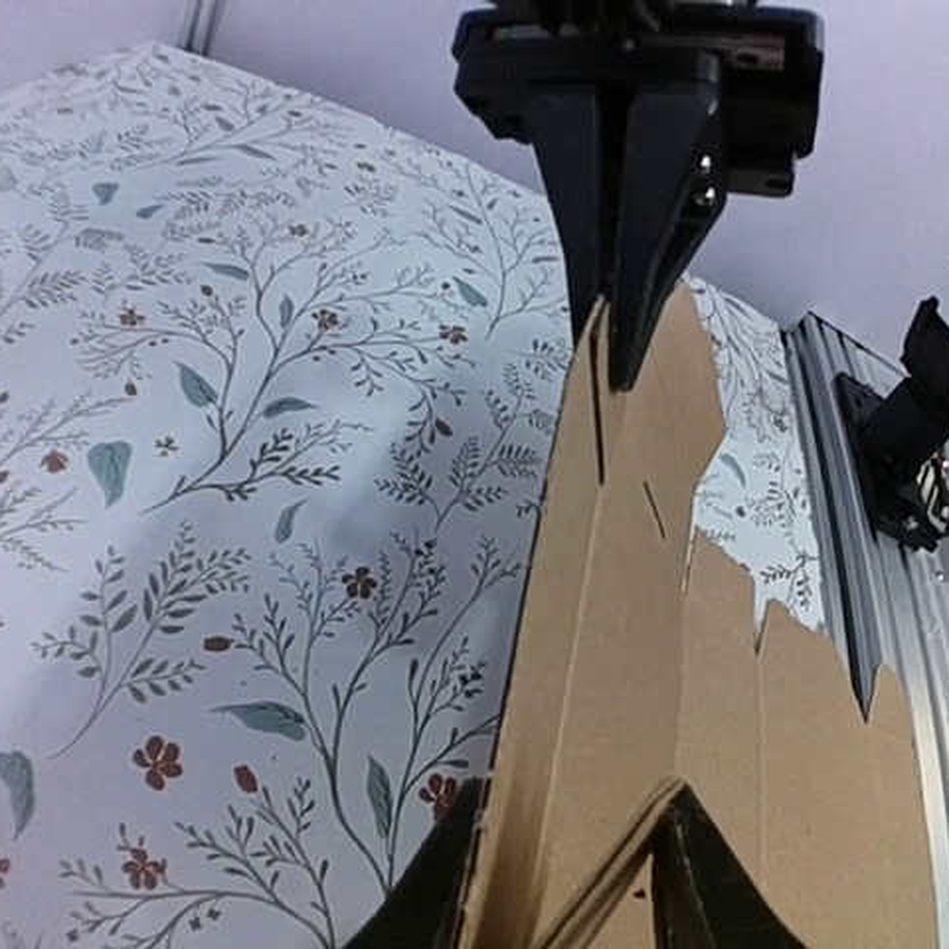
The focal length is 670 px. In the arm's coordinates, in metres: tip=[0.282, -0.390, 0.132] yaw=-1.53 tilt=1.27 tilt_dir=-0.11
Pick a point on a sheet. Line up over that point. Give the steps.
Sheet: pixel (259, 337)
Spot straight below the gripper: (393, 905)
Error right in the image ≈ -0.114 m
Error up in the image ≈ 0.239 m
Image right, in the arm's axes = (cos(yaw), sin(yaw)) = (cos(-1.53), sin(-1.53)) = (0.041, -0.999)
Image up, in the arm's axes = (-sin(yaw), cos(yaw)) = (0.999, 0.041)
Move = error right · image right + error up · image up = -0.114 · (0.041, -0.999) + 0.239 · (0.999, 0.041) = (0.234, 0.124) m
Goal = tip + move = (0.282, -0.390) + (0.234, 0.124) = (0.516, -0.266) m
Distance to move = √(0.234² + 0.124²) = 0.265 m
Lined up to begin with (within 0.02 m)? 0.265 ≥ 0.02, so no
